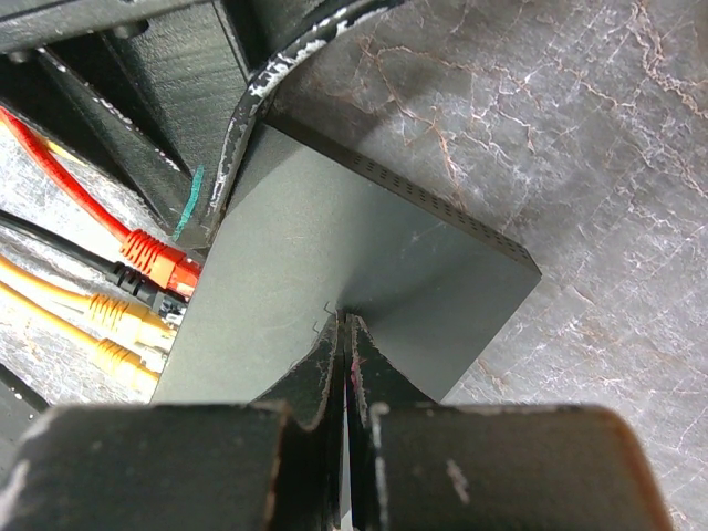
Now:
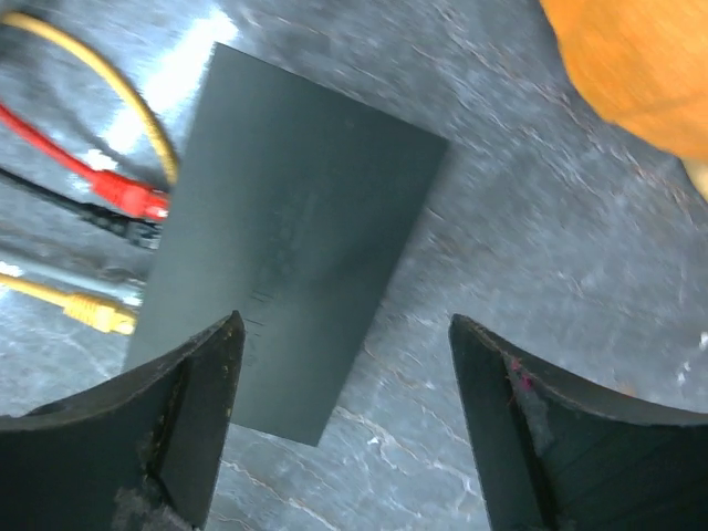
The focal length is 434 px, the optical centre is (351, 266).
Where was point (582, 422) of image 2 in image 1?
on the gripper
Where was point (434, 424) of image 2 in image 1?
hidden
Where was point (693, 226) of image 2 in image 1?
out of view
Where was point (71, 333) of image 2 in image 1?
hidden
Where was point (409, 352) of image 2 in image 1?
hidden
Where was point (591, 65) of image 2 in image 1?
out of view
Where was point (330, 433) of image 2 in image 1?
hidden
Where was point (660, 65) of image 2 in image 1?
out of view
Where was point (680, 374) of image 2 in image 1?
out of view
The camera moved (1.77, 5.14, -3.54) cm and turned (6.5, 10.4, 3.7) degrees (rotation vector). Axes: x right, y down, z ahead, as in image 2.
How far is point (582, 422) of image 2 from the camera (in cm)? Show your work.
Same point in image 1: it moves with the camera, so can't triangulate
Depth: about 6.7 cm
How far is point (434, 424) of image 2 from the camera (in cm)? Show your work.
Same point in image 1: hidden, so can't triangulate
Depth: about 24.5 cm
